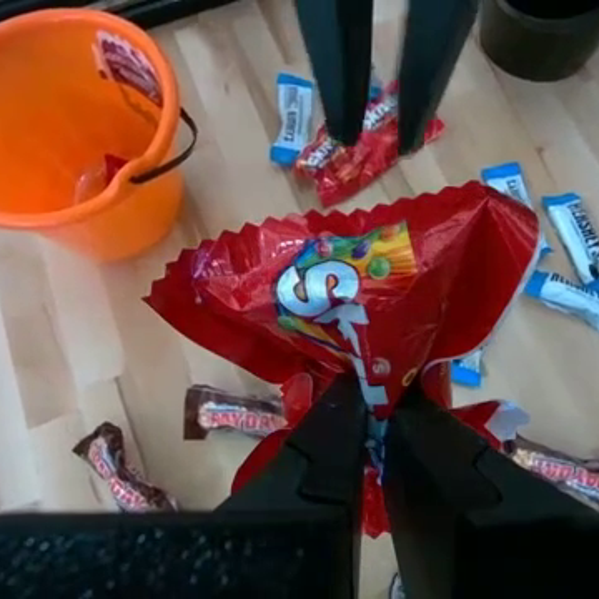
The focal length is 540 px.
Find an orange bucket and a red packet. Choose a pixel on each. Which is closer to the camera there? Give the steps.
Orange bucket: at (50, 135), depth: about 44.3 cm
Red packet: at (358, 292), depth: about 8.7 cm
Comparison: 8.7 < 44.3
Answer: red packet
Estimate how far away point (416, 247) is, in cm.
8.7
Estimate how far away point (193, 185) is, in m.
0.479
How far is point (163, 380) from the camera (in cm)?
42.7
